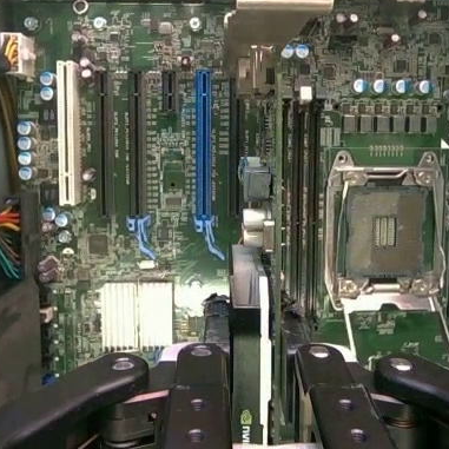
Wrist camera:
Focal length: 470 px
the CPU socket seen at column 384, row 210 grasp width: 2.9 in
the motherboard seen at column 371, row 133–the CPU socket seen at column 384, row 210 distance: 1.9 in
